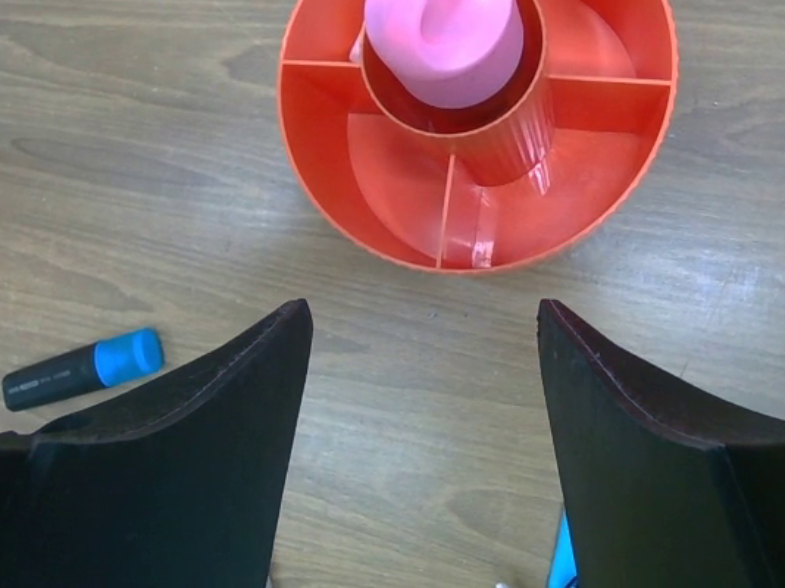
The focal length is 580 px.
[INFO] the blue marker @ x=115, y=360 grasp width: 0.026 m.
[INFO] straight-line distance the pink marker @ x=443, y=13 to the blue marker @ x=115, y=360: 0.283 m.
[INFO] nearer item, the blue marker @ x=115, y=360 vs the pink marker @ x=443, y=13: The pink marker.
